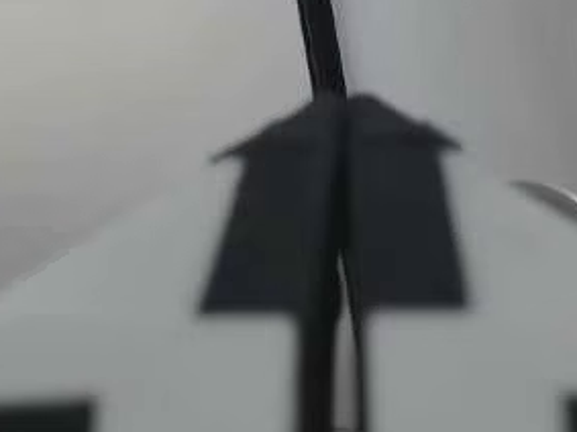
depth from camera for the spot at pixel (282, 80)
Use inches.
50 in
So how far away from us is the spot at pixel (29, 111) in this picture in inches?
46 in
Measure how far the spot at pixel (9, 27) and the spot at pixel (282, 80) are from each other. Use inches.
11 in
